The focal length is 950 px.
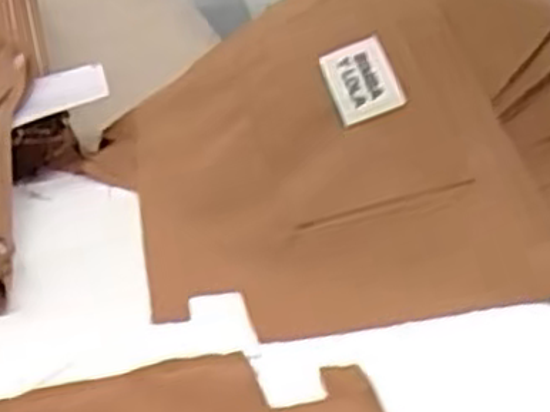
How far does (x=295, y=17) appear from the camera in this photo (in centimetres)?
67.6

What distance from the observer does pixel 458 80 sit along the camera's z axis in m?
0.62

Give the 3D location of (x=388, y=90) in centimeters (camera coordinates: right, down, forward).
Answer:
(7.2, -7.3, 60.5)

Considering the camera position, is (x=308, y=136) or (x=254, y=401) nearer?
(x=254, y=401)

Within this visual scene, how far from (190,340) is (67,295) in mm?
80

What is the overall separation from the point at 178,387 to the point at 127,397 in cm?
2.5

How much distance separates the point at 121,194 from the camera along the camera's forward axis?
2.017 ft

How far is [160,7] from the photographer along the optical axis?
37.54 inches

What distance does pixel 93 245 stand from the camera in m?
0.56

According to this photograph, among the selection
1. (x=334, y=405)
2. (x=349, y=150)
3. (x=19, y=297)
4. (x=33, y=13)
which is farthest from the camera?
(x=33, y=13)

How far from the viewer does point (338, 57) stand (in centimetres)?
62.1

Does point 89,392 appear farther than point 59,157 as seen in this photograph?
No

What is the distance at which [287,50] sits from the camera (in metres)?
0.65

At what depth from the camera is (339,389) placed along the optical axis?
0.46 metres

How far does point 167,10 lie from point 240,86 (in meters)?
0.34

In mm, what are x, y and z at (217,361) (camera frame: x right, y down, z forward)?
(-29, 77, 474)

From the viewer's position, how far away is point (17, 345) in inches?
19.22

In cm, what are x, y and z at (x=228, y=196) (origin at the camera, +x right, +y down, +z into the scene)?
(-2.9, -0.6, 59.2)

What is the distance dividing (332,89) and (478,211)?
125mm

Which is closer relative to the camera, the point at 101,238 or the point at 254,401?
the point at 254,401

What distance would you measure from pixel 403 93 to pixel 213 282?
0.17m

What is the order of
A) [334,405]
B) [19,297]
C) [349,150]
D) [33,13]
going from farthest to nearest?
[33,13] → [349,150] → [19,297] → [334,405]

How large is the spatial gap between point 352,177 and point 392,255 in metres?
0.06
